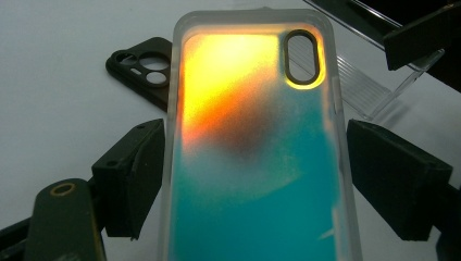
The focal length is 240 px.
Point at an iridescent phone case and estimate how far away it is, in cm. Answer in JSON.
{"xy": [258, 202], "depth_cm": 7.9}
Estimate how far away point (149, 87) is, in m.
0.20
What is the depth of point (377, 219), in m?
0.19
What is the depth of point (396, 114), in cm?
29.2
